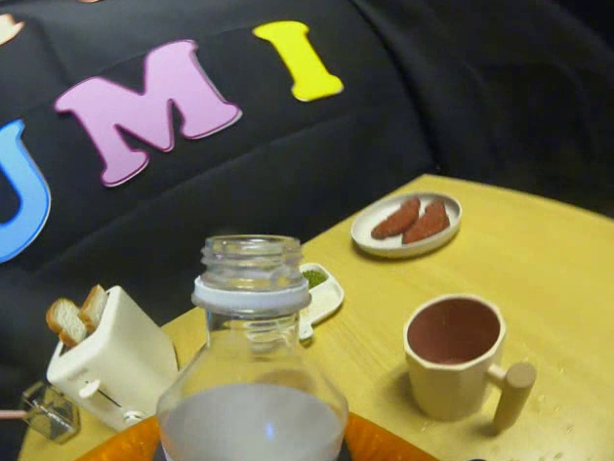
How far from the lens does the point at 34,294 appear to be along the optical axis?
0.510 meters

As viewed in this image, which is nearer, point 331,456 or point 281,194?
point 331,456

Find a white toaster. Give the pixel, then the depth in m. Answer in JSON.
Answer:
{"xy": [110, 358], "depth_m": 0.280}

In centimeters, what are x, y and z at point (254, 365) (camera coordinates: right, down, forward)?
(-1.5, 4.6, 8.6)

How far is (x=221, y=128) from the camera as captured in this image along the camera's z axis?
2.208 ft

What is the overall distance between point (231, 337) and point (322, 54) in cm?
91.5

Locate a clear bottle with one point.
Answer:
[252,378]

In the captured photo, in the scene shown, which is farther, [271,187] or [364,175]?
[364,175]

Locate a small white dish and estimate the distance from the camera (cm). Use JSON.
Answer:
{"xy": [321, 295], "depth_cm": 47.2}

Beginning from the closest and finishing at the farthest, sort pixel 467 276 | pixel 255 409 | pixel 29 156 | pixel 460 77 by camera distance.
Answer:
pixel 255 409
pixel 467 276
pixel 29 156
pixel 460 77

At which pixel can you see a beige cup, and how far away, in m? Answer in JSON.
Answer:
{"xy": [454, 358], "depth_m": 0.264}

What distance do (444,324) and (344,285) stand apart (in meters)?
0.257

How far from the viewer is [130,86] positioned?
567 millimetres

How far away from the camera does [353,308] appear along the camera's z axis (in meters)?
0.438

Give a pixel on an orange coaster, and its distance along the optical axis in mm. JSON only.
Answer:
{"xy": [393, 454], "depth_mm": 84}

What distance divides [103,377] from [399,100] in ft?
3.472

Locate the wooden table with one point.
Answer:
(589, 310)

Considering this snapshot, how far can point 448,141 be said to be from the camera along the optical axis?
952 millimetres

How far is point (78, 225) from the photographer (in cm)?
55.5

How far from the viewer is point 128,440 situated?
0.265ft

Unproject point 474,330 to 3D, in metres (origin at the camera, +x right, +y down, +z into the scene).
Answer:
(0.150, 0.090, 0.238)

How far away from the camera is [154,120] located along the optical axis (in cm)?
60.4

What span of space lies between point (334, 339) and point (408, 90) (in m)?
0.927
